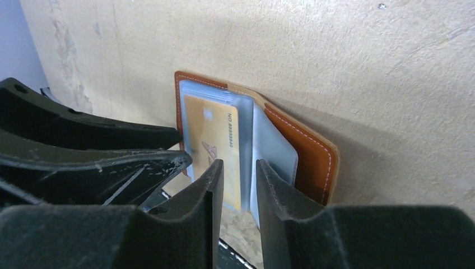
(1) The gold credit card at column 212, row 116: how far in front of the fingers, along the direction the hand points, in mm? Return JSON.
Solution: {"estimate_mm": 36}
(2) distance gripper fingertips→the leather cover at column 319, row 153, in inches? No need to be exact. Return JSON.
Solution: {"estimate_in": 2}
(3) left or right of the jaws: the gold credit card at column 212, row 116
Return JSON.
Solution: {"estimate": "left"}
